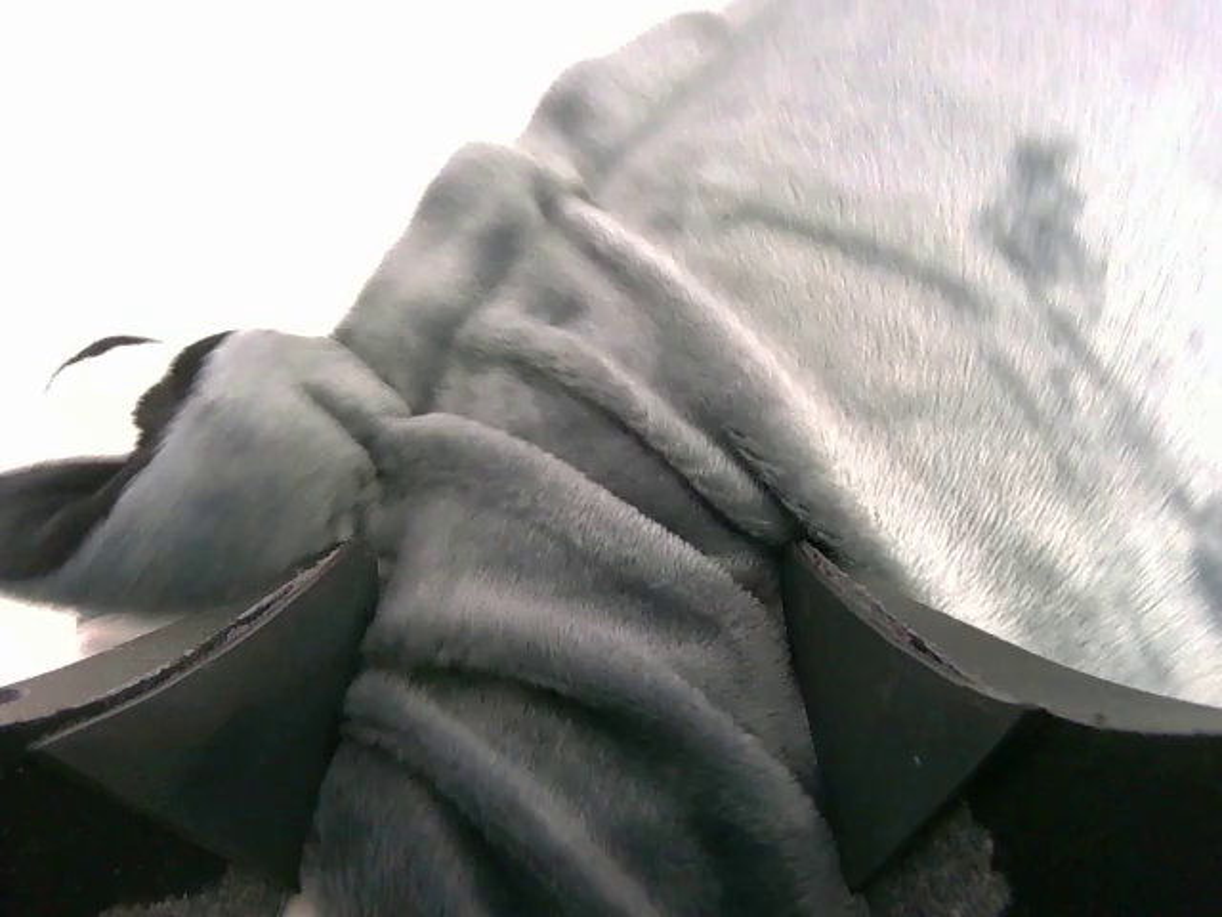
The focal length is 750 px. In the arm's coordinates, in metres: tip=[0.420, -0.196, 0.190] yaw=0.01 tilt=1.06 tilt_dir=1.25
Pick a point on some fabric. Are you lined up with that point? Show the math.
Fabric: pixel (854, 277)
Where the gripper would land if lowered straight down: (581, 553)
Gap right in the picture ≈ 0.049 m
Gap up in the picture ≈ 0.057 m
Picture right, in the arm's axes = (cos(yaw), sin(yaw)) = (cos(0.01), sin(0.01)) = (1.000, 0.010)
Picture up, in the arm's axes = (-sin(yaw), cos(yaw)) = (-0.010, 1.000)
Move = gap right × picture right + gap up × picture up = 0.049 × (1.000, 0.010) + 0.057 × (-0.010, 1.000) = (0.048, 0.057) m
Goal = tip + move = (0.420, -0.196) + (0.048, 0.057) = (0.468, -0.139) m
Distance to move = √(0.048² + 0.057²) = 0.075 m
Lined up (within 0.02 m)? 0.075 ≥ 0.02, so no
